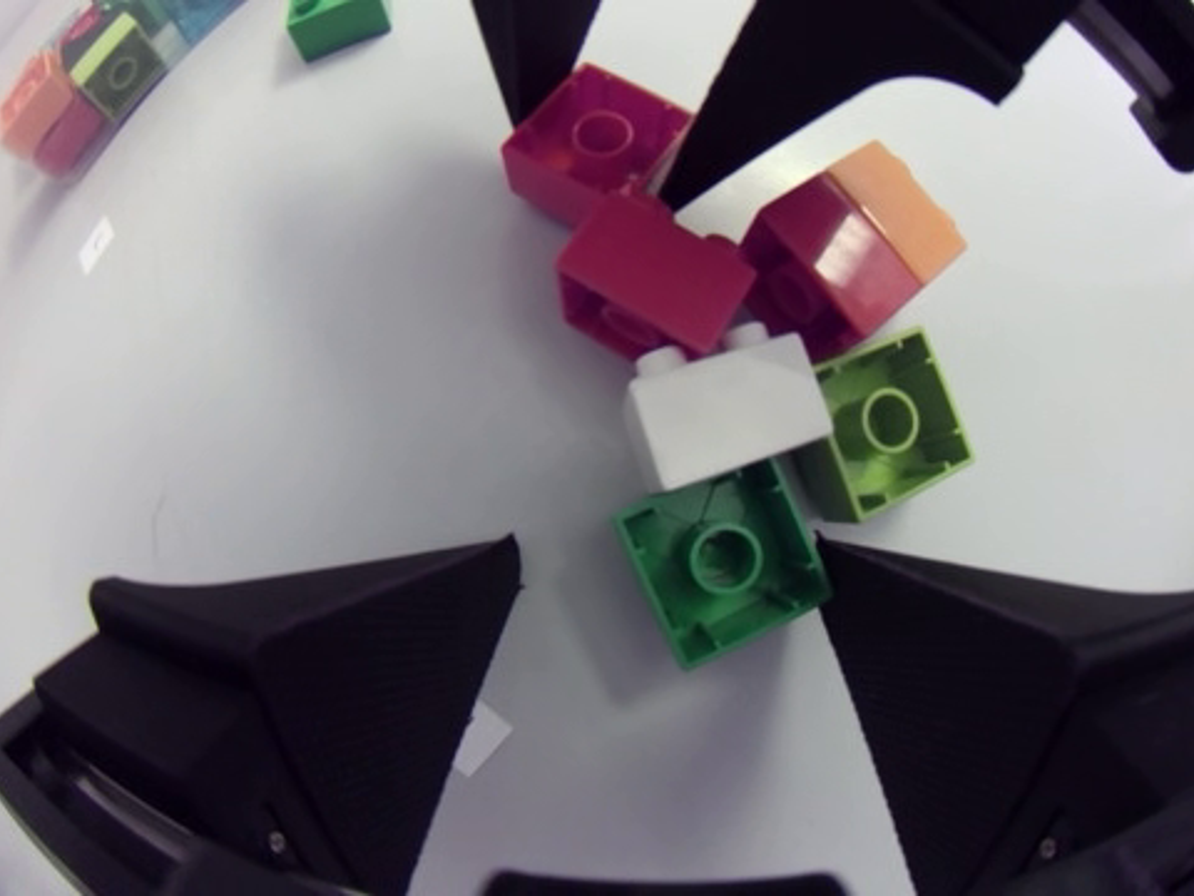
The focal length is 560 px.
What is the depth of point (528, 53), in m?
0.09
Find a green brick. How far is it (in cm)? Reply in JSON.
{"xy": [717, 538], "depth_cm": 10.3}
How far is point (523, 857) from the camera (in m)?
0.10
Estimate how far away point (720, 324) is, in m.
0.10
